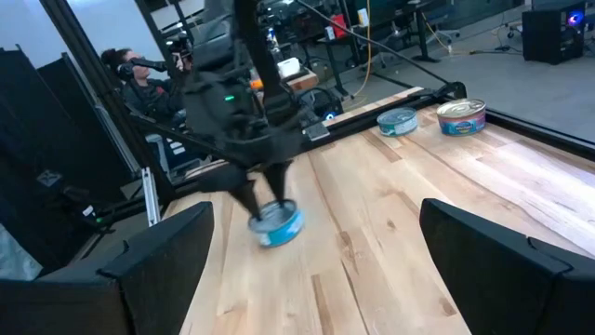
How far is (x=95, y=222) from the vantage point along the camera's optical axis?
798 mm

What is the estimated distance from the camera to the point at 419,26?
15.321 feet

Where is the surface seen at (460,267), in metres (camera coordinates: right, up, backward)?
(0.047, -0.029, -0.087)

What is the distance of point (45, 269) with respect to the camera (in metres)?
2.280

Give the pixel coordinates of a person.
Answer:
[140, 78]

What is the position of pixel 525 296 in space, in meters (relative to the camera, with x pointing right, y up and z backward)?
(0.050, -0.029, -0.066)

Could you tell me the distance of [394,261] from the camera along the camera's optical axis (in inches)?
14.50

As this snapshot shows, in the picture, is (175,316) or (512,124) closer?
(175,316)

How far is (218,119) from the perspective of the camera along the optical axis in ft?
1.214

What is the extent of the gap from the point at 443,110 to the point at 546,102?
235.5 cm

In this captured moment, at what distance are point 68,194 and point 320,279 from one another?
0.693 meters

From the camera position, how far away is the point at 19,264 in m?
2.095

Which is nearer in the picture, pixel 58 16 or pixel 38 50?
pixel 58 16

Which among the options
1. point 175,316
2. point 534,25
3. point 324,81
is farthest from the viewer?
point 324,81

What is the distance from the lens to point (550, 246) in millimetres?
71

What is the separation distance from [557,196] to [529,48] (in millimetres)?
3628

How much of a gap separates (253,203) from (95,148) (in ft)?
13.099

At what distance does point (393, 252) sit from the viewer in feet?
1.254
